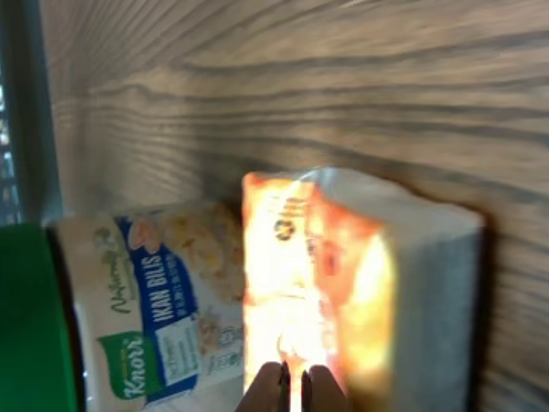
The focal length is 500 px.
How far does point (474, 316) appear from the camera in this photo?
93 mm

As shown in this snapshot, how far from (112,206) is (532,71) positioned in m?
0.323

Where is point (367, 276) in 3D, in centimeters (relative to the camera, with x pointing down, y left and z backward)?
(1.2, -1.6, -8.3)

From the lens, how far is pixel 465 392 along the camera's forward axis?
0.310ft

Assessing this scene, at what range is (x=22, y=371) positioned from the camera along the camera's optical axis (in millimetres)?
128

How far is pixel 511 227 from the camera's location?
85mm

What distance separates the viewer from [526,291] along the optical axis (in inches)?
3.29

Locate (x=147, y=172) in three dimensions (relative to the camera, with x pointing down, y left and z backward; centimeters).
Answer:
(-1.8, 6.9, -27.3)

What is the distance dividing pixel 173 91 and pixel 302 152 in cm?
10.4

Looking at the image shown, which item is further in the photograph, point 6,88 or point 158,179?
point 6,88

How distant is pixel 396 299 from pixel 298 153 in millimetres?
68

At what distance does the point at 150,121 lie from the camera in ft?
0.843

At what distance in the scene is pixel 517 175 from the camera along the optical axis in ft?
0.271

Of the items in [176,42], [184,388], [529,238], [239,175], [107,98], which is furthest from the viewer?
[107,98]

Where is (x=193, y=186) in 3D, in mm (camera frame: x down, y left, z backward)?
(-9, 35, -216)

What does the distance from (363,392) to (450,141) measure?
0.162 feet

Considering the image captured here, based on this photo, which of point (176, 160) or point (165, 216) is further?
point (176, 160)

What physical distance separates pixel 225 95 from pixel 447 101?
0.100 m

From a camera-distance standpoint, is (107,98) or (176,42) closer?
(176,42)

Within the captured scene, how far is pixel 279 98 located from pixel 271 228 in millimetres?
56

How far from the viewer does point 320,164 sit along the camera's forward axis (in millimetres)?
132

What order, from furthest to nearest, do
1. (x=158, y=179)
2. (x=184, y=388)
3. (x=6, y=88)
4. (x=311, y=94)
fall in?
(x=6, y=88) → (x=158, y=179) → (x=184, y=388) → (x=311, y=94)

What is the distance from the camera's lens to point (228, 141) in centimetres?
18.0
